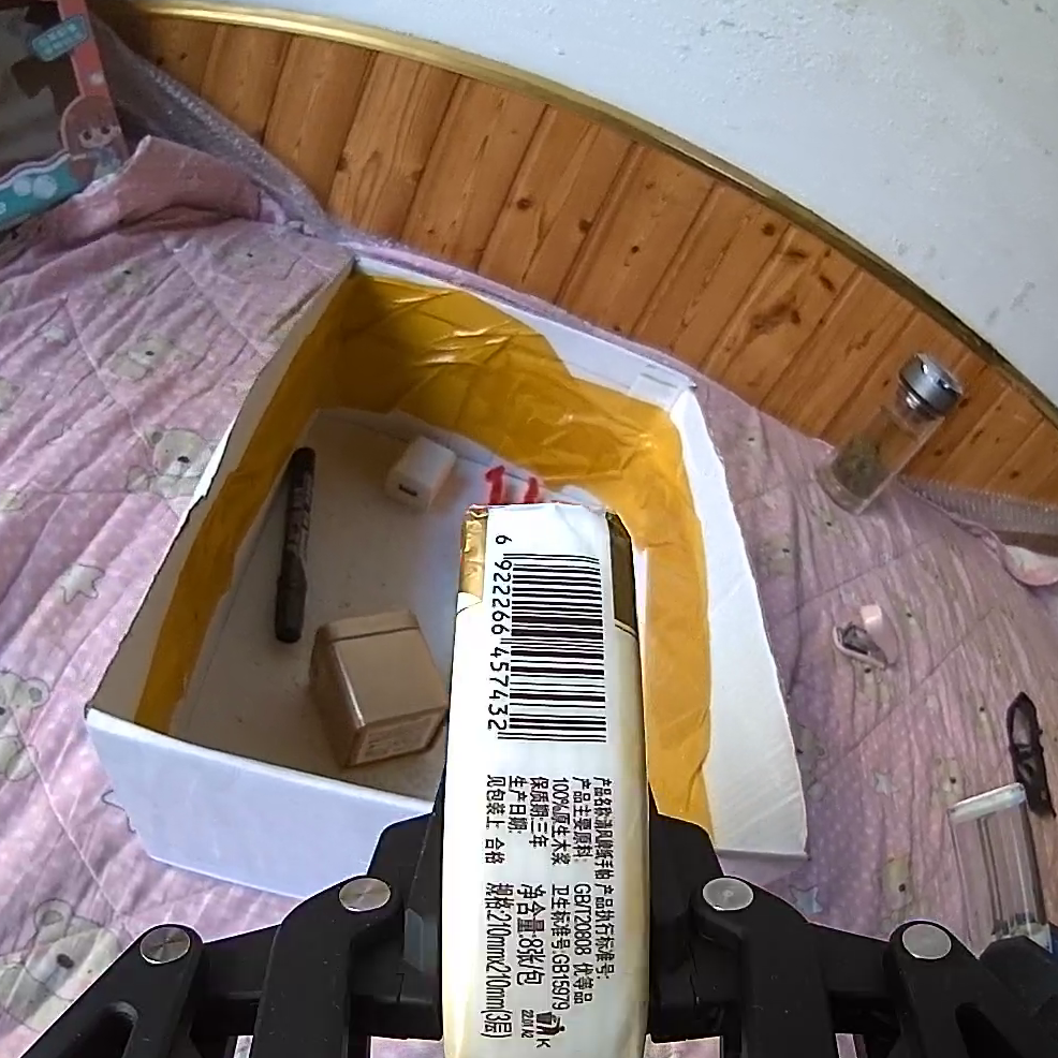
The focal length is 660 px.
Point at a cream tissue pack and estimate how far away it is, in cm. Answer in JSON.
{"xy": [542, 745], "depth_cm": 7.6}
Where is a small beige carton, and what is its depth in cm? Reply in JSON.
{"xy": [381, 686], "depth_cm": 26.2}
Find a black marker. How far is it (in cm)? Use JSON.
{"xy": [295, 557], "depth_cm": 32.4}
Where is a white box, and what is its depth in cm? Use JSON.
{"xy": [193, 766], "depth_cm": 14.9}
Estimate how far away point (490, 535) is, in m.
0.088
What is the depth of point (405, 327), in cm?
36.7
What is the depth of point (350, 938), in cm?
6.9
